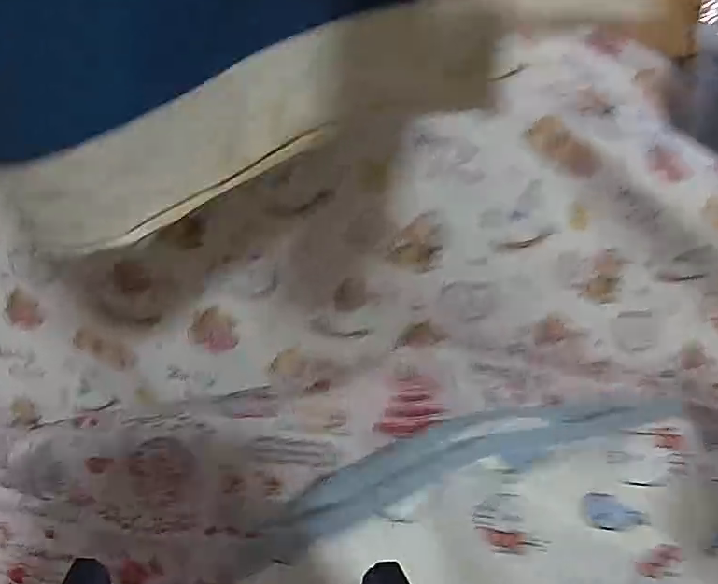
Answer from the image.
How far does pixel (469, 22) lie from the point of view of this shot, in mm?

Roughly 110 millimetres.

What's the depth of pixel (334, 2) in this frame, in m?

Approximately 0.182 metres.

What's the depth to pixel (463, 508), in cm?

Approximately 23.2 centimetres.

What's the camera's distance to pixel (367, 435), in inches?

About 10.4 inches from the camera.

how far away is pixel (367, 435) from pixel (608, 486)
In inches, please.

It's about 4.7 inches.

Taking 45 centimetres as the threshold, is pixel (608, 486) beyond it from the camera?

No

